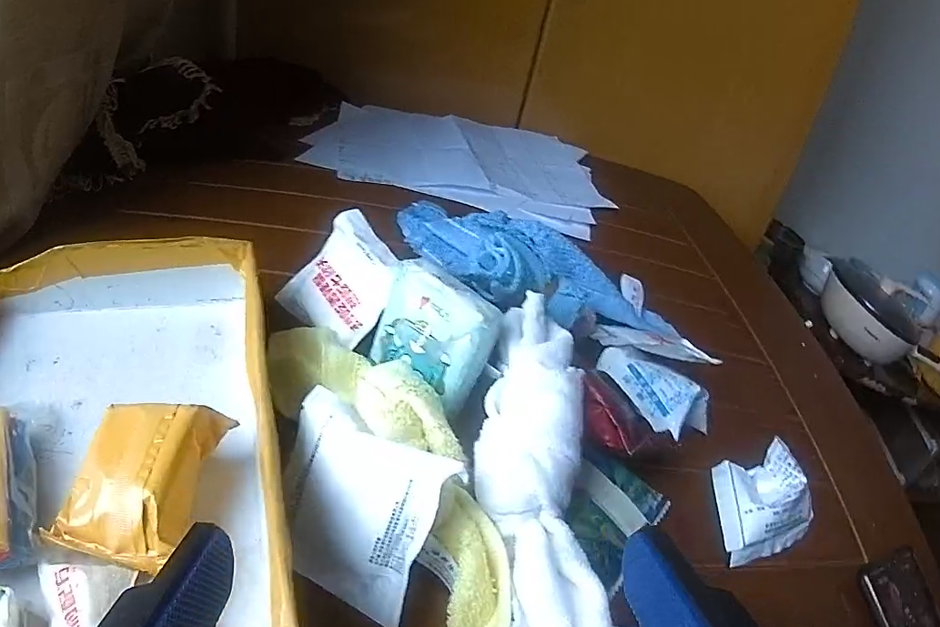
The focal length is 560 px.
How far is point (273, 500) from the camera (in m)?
0.18
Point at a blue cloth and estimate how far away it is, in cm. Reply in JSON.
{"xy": [499, 254], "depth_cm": 29.1}
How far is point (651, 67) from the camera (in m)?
0.62
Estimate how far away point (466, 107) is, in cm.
68.3
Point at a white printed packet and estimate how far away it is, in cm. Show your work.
Position in the image: (342, 291)
Edges: (313, 325), (379, 239)
Span in the image = sqrt((379 - 313)^2 + (325 - 239)^2) = 108 px
Physical span ≈ 6.1 cm
Depth = focal length * physical span / span in the image = 560 * 6.1 / 108 = 31.6 cm
